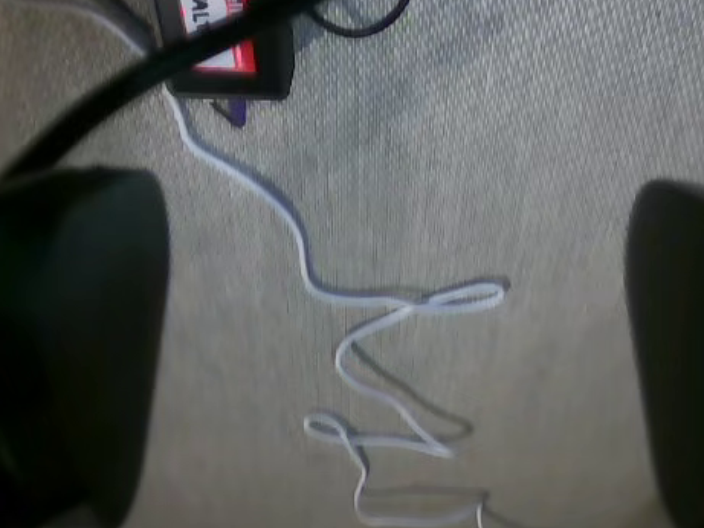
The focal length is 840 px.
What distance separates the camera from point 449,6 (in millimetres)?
700

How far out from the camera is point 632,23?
701mm

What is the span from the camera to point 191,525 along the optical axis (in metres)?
1.359

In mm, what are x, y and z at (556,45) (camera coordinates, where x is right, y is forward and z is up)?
(176, 718, 186)

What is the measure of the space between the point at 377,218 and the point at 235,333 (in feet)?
0.814

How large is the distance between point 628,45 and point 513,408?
0.534 metres

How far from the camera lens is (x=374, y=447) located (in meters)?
1.175

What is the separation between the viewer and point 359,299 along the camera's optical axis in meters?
0.950

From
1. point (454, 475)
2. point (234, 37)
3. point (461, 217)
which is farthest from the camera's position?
point (454, 475)

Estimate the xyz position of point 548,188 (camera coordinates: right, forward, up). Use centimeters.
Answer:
(19.7, 83.0, 7.4)

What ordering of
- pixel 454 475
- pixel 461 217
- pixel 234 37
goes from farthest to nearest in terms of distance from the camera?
pixel 454 475 → pixel 461 217 → pixel 234 37

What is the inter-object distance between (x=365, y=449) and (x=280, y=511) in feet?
0.783

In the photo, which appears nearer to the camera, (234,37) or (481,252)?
(234,37)

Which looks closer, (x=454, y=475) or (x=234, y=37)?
(x=234, y=37)

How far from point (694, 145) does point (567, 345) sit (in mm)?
307

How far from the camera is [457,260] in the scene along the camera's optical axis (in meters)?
0.904

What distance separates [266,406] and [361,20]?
571 millimetres

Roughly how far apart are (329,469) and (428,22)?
0.727 meters

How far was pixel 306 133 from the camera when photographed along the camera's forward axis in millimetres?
791

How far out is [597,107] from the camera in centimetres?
76.1

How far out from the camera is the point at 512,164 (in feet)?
2.658

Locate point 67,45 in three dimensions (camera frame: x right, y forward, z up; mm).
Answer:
(-239, 729, 184)
